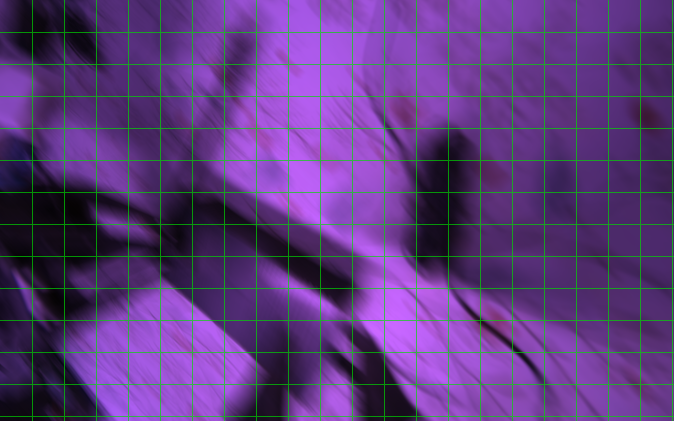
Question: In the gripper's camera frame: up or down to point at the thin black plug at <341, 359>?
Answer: down

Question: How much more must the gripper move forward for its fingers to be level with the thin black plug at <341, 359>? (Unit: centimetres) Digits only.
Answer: 3.1

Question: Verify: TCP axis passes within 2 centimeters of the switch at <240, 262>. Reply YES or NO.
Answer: NO

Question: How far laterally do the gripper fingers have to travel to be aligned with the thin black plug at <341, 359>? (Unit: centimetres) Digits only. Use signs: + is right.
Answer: +1.2

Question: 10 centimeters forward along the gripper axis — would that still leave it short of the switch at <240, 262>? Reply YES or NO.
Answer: NO

